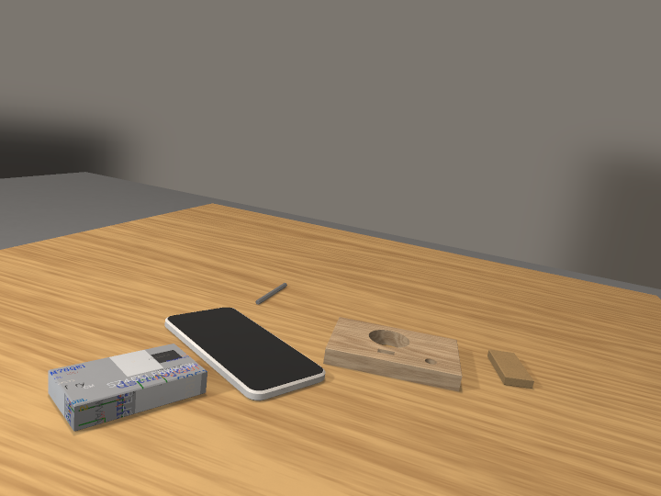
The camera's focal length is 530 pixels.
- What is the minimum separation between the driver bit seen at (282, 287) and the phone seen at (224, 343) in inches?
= 1.6
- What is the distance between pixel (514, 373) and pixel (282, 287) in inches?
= 11.1
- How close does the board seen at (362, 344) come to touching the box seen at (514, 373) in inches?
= 1.3
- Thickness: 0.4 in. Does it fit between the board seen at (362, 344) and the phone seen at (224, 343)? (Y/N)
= Y
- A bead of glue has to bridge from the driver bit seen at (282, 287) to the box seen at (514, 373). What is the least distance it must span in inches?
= 9.5
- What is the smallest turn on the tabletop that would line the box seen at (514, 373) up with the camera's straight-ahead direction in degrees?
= 0
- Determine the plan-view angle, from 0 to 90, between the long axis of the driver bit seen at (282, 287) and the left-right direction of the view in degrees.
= 71
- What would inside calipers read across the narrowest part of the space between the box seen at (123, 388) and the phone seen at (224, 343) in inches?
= 0.9
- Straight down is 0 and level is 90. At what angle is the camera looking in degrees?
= 76
